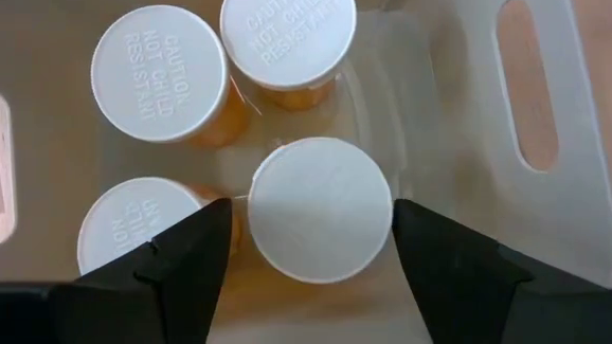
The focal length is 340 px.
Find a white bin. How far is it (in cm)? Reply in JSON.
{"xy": [426, 116], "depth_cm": 16.6}
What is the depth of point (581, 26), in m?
0.167
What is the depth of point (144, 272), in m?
0.060
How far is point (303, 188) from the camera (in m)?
0.099
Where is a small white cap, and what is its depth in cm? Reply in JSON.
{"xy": [289, 6], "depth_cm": 10.5}
